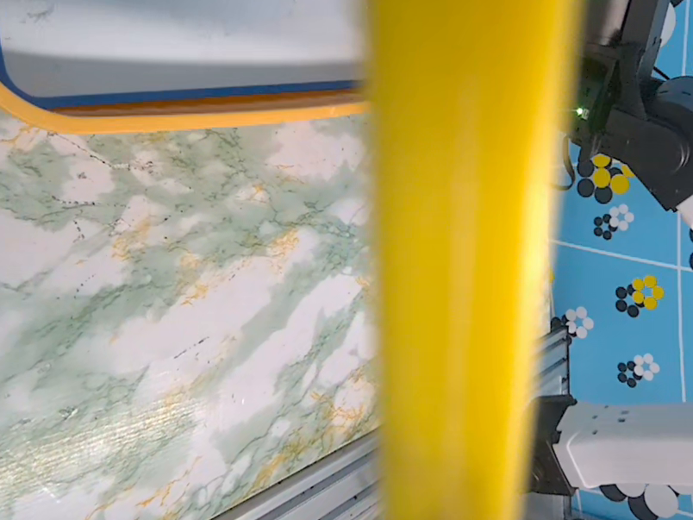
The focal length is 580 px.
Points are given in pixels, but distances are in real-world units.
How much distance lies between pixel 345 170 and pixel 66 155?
0.239 meters

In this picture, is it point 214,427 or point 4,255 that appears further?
point 214,427

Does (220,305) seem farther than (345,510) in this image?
No

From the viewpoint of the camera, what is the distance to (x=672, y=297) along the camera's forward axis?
0.785m

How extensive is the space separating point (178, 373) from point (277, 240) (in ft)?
0.396

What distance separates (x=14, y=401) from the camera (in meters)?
0.358

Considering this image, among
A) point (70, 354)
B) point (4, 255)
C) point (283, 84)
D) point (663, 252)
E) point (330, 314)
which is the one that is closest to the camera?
point (4, 255)

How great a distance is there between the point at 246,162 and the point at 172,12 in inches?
4.57

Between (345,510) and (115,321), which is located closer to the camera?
(115,321)

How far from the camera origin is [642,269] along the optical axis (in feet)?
2.646

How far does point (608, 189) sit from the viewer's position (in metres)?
0.821

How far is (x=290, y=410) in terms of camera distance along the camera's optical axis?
1.664 ft

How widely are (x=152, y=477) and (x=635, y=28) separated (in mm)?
427

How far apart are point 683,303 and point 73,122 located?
776 millimetres

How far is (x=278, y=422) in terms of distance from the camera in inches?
19.63

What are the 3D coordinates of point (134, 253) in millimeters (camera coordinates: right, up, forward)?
(-134, 7, 399)

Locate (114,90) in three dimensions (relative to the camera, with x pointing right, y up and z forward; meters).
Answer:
(-0.136, 0.098, 0.360)

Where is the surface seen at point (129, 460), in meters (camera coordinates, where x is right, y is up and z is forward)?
(-0.136, -0.118, 0.410)

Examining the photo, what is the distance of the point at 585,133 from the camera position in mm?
390

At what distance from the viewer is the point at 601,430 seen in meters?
0.508

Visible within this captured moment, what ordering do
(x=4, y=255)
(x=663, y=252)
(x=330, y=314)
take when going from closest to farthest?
(x=4, y=255) < (x=330, y=314) < (x=663, y=252)

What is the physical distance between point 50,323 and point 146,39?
16.9 centimetres

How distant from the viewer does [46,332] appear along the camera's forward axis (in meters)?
0.367
